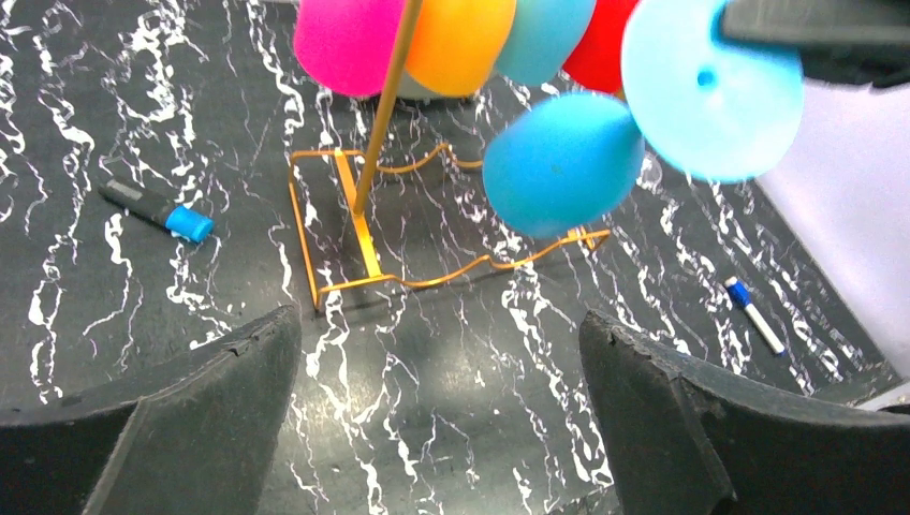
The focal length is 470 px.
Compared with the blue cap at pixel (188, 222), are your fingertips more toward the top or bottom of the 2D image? Bottom.
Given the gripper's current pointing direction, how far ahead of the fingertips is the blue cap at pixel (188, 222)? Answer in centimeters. About 22.2 centimeters.
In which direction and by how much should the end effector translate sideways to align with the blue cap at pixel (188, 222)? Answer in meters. 0.240 meters to the left.
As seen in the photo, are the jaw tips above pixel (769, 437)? Yes.
